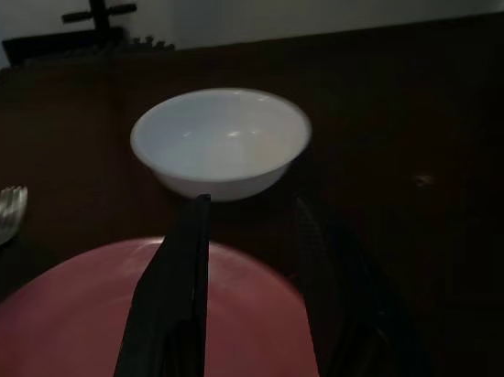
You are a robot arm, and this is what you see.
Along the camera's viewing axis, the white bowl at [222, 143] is 37.5 cm out.
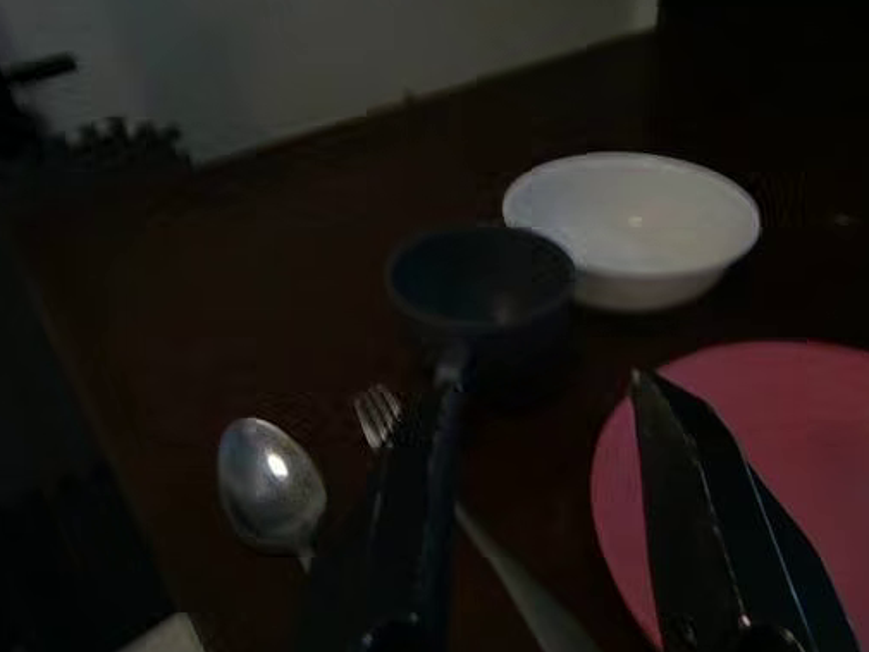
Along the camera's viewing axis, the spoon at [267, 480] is 32.7 cm out.
